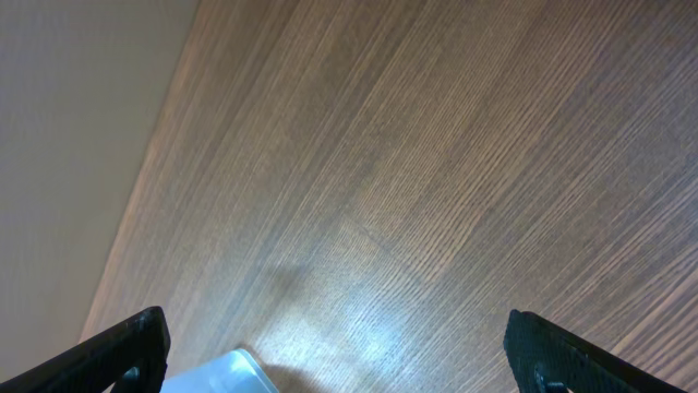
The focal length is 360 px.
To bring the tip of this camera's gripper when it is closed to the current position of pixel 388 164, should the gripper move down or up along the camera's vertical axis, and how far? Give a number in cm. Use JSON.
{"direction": "up", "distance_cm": 6.2}

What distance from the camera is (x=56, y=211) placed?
426 mm

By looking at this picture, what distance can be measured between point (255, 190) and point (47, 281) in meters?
0.338

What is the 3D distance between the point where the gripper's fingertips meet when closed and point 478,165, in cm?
21.8

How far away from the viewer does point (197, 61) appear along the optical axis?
413 millimetres

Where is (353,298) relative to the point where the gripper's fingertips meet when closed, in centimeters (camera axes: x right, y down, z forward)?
(0.8, 6.2, 23.7)

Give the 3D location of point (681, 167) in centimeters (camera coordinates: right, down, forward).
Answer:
(21.3, -1.7, 22.2)

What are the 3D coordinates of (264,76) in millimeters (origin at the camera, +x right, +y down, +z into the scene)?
(-85, -123, 369)

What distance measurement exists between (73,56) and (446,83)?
0.366 m

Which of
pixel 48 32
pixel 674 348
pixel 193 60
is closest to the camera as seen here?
pixel 674 348

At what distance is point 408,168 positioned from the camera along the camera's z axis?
11.93 inches

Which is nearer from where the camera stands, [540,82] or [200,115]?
[540,82]

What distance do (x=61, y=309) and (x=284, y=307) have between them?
384mm

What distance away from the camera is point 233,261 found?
0.400 meters

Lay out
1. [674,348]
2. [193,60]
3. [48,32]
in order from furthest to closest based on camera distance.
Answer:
[193,60] > [48,32] > [674,348]

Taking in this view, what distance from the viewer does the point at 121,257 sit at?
19.66 inches

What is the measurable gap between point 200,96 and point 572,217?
39.3 cm

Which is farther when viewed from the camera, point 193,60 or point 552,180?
point 193,60

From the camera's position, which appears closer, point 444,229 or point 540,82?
point 540,82

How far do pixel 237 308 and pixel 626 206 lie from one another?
1.226ft

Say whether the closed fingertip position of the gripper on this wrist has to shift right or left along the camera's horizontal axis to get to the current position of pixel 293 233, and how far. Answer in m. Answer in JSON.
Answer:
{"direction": "left", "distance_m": 0.052}

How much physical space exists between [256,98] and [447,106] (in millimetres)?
200

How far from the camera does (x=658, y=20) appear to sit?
0.737 feet

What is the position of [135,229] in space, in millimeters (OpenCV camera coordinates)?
(-288, 48, 482)

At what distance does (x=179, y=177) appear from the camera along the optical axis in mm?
436

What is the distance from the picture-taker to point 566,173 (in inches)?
9.87

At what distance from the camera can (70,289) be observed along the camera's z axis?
505 mm
